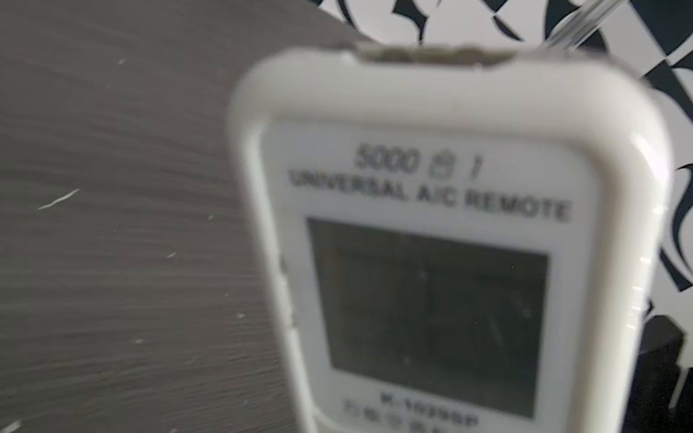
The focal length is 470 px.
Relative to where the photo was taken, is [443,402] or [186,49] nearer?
[443,402]

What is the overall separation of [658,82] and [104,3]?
2.463 feet

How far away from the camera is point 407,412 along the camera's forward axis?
0.06 m

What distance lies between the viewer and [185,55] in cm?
42.7

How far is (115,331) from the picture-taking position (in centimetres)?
27.6

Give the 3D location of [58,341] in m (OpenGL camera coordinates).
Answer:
(-0.135, -0.058, -0.260)

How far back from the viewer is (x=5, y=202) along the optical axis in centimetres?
28.3

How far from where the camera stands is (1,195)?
0.28 meters

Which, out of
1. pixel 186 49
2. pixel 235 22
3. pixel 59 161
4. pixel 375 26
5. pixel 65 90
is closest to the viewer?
pixel 59 161

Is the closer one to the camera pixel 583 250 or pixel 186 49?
pixel 583 250

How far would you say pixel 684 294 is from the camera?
62.6 cm

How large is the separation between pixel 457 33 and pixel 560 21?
0.697ft

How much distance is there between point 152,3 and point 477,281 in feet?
1.50

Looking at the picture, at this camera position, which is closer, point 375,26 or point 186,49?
point 186,49

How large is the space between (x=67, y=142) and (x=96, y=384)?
14.0cm

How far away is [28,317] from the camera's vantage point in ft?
0.85

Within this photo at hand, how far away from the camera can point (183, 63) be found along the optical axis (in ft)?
1.39

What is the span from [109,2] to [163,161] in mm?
135

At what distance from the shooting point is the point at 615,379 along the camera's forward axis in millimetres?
48

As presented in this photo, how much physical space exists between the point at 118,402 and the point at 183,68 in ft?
0.84

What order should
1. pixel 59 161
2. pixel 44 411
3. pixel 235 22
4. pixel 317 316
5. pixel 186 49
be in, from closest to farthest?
pixel 317 316 → pixel 44 411 → pixel 59 161 → pixel 186 49 → pixel 235 22

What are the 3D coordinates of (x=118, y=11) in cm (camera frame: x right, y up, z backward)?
(-16.5, 14.4, -40.9)

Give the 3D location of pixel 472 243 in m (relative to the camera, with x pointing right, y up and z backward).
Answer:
(0.014, -0.003, -0.048)
